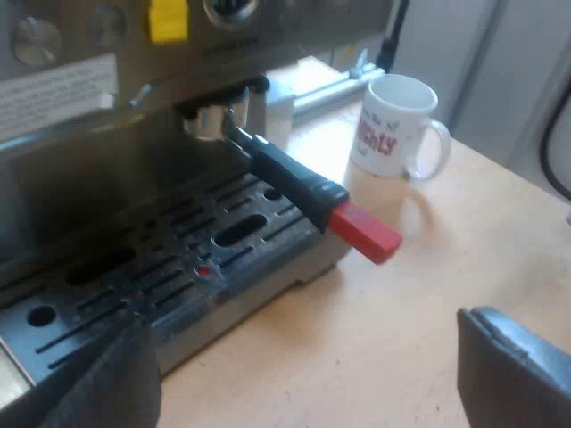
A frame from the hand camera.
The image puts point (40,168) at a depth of 14.9 in.
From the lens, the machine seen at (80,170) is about 15.9 in away.
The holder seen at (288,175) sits 14.4 in from the camera.
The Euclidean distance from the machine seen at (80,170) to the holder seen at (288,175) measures 6.3 in.
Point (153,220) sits 18.0 in from the camera.
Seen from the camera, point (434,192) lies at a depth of 25.5 in.
